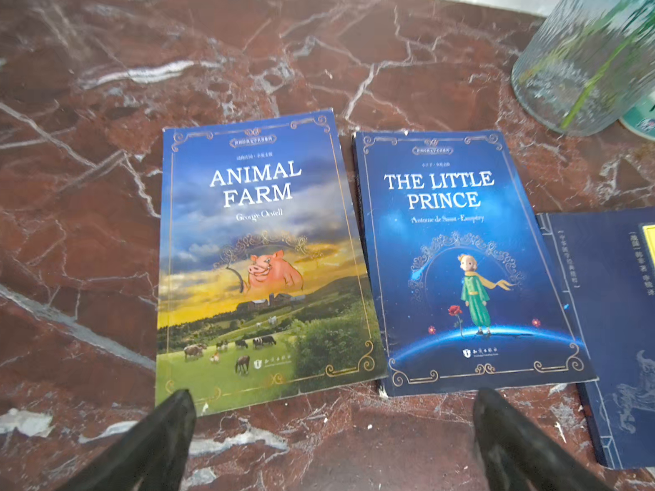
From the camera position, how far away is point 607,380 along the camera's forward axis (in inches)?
8.32

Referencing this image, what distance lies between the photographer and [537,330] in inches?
8.02

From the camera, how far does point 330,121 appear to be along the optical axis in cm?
25.2

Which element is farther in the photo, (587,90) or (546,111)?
(546,111)

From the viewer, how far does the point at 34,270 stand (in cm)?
20.5

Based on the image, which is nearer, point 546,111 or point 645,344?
point 645,344

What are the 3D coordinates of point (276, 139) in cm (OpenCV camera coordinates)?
(-4.5, -8.8, 24.7)

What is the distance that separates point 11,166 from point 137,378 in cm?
19.7

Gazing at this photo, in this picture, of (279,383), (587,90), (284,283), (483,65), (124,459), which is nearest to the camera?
(124,459)

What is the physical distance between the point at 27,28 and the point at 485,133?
467 millimetres

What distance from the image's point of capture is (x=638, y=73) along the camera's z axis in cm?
24.6

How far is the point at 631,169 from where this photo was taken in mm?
301

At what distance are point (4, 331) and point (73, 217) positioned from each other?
82 mm

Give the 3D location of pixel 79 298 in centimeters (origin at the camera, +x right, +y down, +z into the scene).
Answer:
(-17.5, 3.5, 20.1)

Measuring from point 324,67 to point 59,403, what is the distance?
34.6 cm

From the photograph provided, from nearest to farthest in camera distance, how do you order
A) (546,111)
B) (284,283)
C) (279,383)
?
(279,383), (284,283), (546,111)

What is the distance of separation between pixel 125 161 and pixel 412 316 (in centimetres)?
26.6

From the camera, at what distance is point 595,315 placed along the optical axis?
22.9cm

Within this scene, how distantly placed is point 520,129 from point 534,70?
6.4cm

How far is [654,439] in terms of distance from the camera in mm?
200

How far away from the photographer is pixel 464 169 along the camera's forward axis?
259 millimetres

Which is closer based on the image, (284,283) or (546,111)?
(284,283)

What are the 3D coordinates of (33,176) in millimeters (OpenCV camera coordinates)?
(-237, -52, 229)
